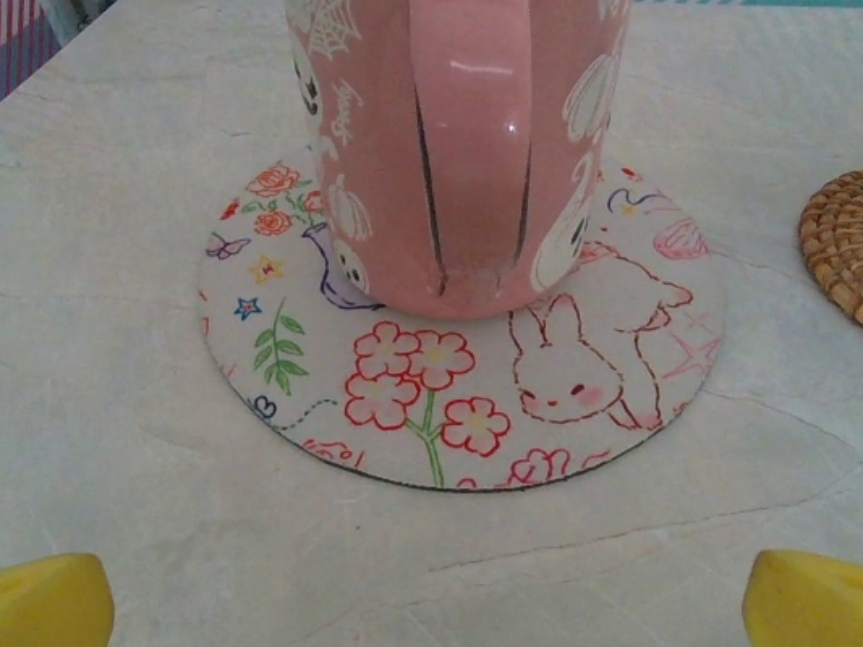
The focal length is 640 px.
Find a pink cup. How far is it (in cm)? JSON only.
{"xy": [454, 122], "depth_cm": 9.9}
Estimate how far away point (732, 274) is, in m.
0.213
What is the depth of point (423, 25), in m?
0.097
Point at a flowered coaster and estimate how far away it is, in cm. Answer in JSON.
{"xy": [446, 405], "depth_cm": 18.0}
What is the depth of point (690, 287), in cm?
20.7
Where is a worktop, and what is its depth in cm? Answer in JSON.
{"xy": [73, 364], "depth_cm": 19.9}
